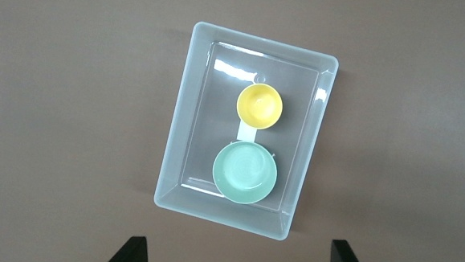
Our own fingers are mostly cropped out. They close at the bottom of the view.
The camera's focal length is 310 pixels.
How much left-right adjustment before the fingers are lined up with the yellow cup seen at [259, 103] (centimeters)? Right by 1.0 cm.
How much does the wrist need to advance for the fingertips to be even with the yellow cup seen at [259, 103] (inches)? 16.4 in.
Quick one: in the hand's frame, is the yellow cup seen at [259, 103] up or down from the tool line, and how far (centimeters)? Up by 9.2 cm.
